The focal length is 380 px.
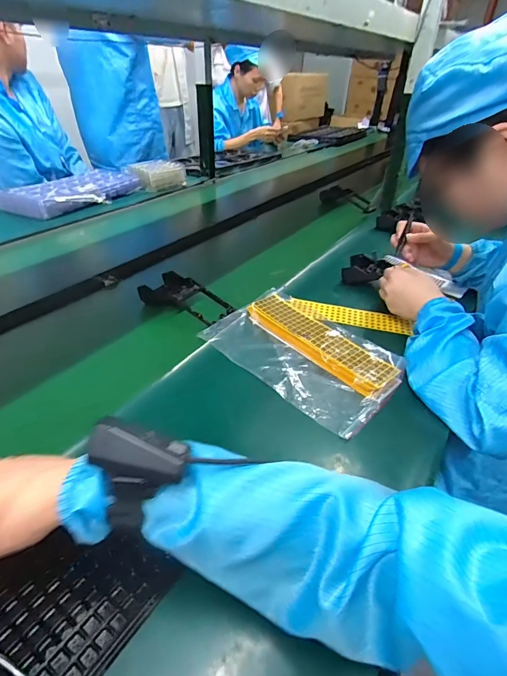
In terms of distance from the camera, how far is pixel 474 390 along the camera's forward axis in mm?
476

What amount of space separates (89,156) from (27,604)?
196.2 cm

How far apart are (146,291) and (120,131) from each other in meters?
1.344

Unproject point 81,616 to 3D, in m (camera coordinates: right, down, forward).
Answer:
(-0.138, 0.224, 0.297)

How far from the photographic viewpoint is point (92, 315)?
761mm

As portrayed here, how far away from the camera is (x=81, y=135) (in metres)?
1.805

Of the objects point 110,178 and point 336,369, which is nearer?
point 336,369

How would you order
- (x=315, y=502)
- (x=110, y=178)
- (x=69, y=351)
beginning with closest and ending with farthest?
(x=315, y=502), (x=69, y=351), (x=110, y=178)

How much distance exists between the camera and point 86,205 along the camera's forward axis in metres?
1.155

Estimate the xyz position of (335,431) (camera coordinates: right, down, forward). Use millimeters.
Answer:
(103, 118, 476)

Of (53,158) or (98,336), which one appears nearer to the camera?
(98,336)

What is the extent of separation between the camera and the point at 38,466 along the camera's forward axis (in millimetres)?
298

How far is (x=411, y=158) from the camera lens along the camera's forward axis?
585 mm

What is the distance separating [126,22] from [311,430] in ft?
3.653

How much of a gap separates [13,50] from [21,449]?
4.819ft

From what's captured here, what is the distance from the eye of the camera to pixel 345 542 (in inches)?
9.76

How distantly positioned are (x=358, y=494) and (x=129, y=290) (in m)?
0.657

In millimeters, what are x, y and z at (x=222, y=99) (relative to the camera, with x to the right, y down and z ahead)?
(-162, -1233, 2027)

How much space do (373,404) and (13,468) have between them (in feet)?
1.335

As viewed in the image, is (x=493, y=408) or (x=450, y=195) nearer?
(x=493, y=408)

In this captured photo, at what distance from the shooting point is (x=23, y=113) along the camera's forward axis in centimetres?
138.6

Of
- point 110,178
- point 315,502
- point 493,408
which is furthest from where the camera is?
point 110,178

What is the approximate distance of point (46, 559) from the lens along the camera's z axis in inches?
12.97
